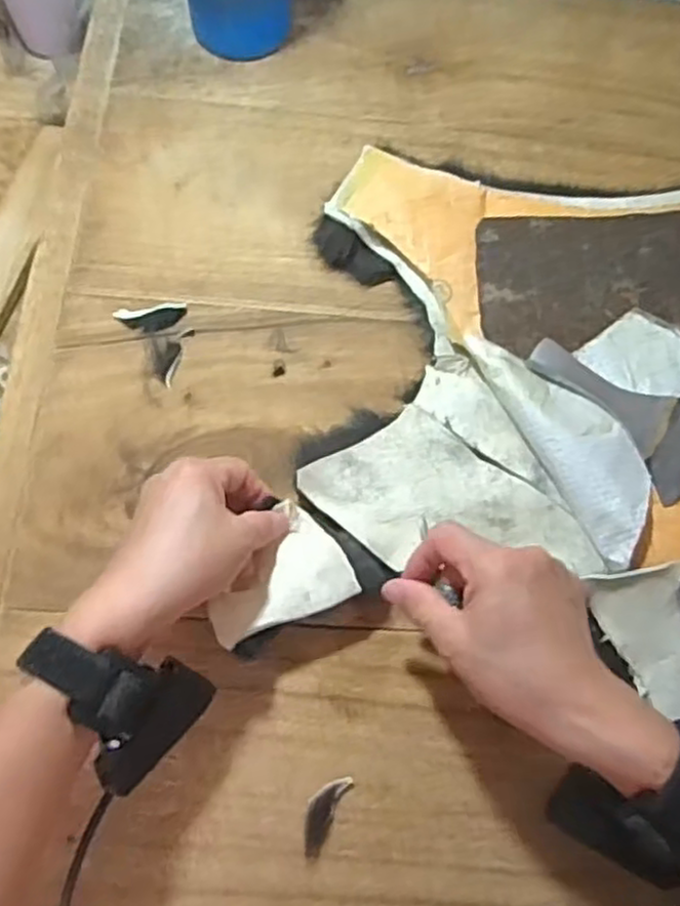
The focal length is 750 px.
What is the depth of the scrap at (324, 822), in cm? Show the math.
Opposite edges: (347, 777), (306, 859)
True span ≈ 5.4 cm
Span in pixels = √((347 - 306)² + (859 - 777)²) = 92 px
Distance = focal length × true span / span in pixels = 750 × 5.4 / 92 = 44.0 cm
